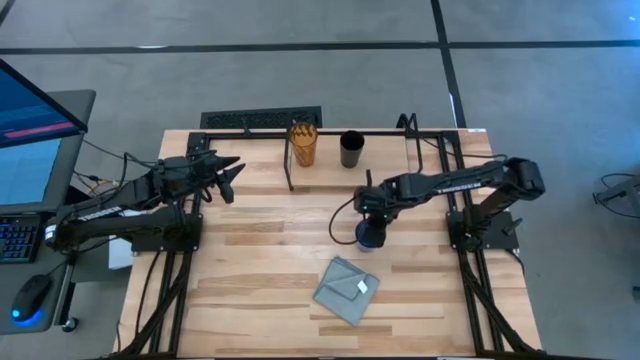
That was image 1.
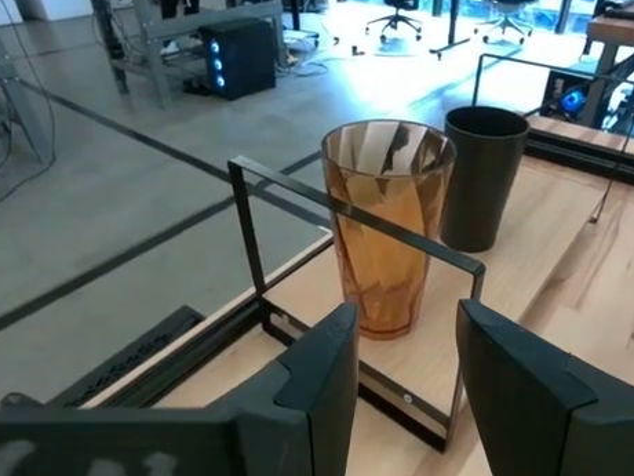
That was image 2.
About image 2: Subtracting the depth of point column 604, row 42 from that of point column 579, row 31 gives 2.51 metres.
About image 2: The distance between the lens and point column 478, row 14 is 4.41 metres.
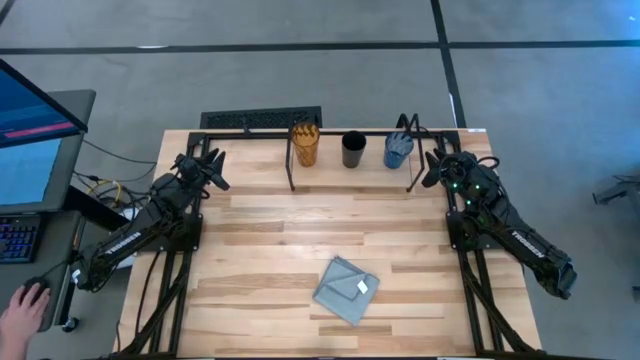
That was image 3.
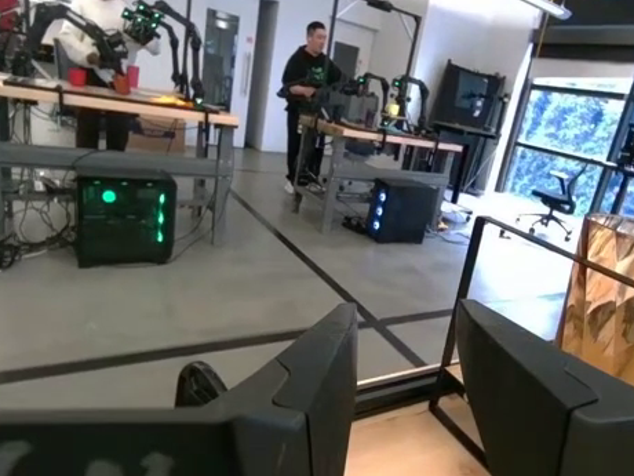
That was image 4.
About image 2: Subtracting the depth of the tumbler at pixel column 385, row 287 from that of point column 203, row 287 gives 1.36 metres.
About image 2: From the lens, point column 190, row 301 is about 1.62 metres away.
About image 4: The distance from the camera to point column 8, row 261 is 2.26 metres.
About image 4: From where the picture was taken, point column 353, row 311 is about 0.10 metres away.
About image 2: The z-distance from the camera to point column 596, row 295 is 0.44 metres.
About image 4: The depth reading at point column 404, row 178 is 3.47 metres.
